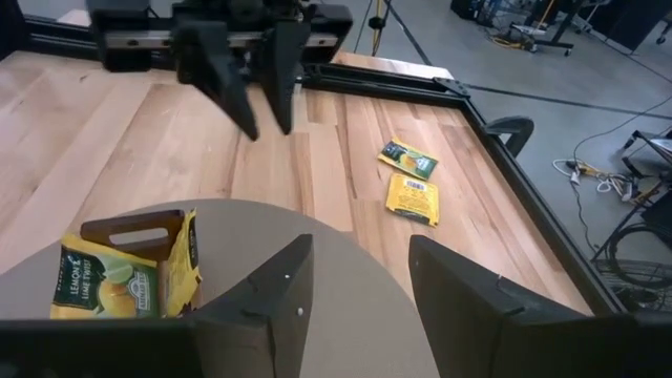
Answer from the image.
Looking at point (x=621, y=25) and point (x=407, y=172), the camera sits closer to point (x=407, y=172).
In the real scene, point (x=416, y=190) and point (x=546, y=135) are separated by 257 centimeters, point to point.
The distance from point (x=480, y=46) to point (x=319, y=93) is 386 centimeters.
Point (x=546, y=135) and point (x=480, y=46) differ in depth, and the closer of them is point (x=546, y=135).
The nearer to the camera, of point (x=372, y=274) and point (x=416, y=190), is point (x=372, y=274).
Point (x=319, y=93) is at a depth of 58 centimeters.
